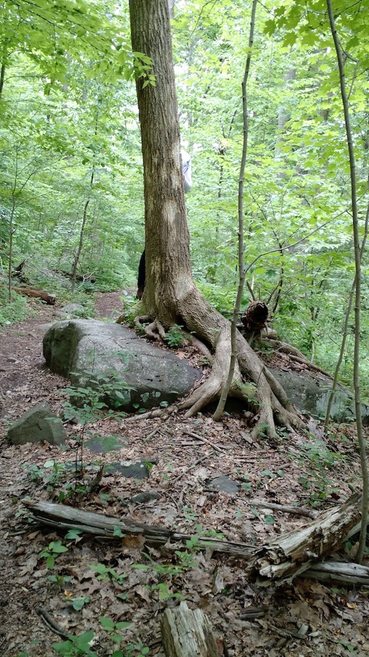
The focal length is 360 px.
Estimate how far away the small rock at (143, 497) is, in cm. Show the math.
Edges: (130, 501), (160, 494)
True size ≈ 25.9 cm
Apparent size = √((160 - 130)² + (501 - 494)²) = 31 px
Distance = focal length · true size / apparent size = 360 · 25.9 / 31 = 300.8 cm
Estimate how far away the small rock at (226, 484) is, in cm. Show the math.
Edges: (212, 478), (239, 491)
True size ≈ 27.6 cm
Apparent size = √((239 - 212)² + (491 - 478)²) = 30 px
Distance = focal length · true size / apparent size = 360 · 27.6 / 30 = 331.2 cm
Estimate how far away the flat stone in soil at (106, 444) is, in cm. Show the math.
Edges: (84, 445), (126, 445)
True size ≈ 32.1 cm
Apparent size = 126 - 84 = 42 px
Distance = focal length · true size / apparent size = 360 · 32.1 / 42 = 275.1 cm
